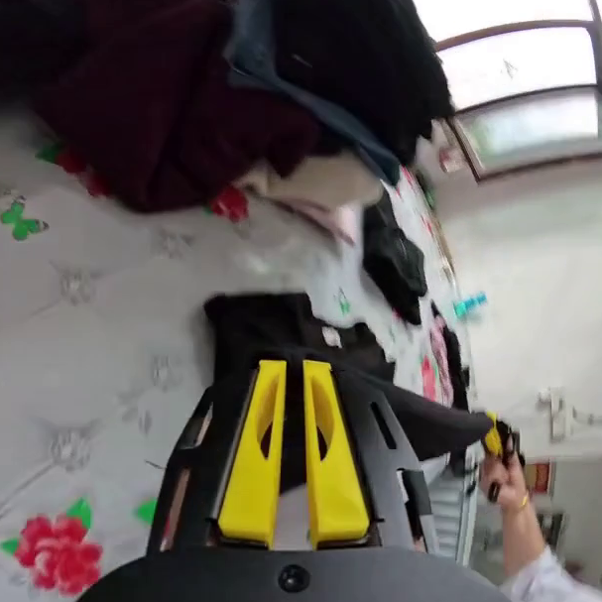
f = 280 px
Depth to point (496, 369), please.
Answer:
It's 168.0 centimeters away.
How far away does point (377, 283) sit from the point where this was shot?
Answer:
The camera is 79.8 centimeters from point (377, 283).
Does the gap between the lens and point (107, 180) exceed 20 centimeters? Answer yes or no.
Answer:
yes
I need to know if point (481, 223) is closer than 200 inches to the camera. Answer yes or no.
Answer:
yes
